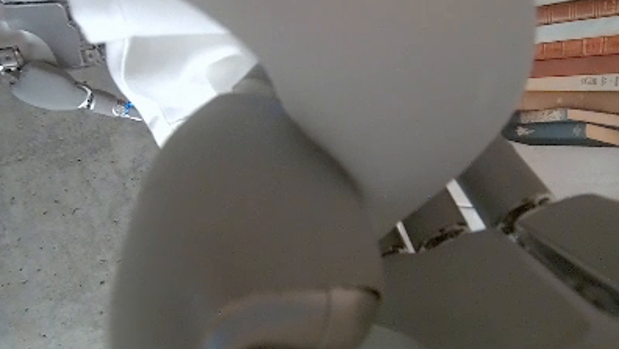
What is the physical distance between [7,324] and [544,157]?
998 mm

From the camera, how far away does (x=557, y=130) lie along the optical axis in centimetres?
40.7

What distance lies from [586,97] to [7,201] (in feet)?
3.19

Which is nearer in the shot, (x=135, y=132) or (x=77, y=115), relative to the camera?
(x=77, y=115)

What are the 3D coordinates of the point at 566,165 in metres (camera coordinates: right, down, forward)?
(0.297, -0.010, 0.412)

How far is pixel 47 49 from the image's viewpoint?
36.4 cm

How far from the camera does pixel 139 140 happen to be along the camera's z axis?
2.844ft

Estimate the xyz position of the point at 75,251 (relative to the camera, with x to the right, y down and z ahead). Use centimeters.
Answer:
(-53.7, 16.1, 78.0)

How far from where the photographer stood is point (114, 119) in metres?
0.83

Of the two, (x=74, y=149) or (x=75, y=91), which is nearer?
(x=75, y=91)

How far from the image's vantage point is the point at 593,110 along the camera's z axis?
37.8 centimetres

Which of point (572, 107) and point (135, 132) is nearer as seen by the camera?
point (572, 107)

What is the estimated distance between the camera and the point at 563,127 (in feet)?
1.32

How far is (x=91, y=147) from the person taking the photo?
78.8cm

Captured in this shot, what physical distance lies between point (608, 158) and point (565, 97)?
0.242 feet

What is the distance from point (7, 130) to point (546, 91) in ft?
3.03

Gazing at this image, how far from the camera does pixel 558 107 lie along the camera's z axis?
1.307 ft

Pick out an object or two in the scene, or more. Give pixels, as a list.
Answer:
- napkin (313, 10)
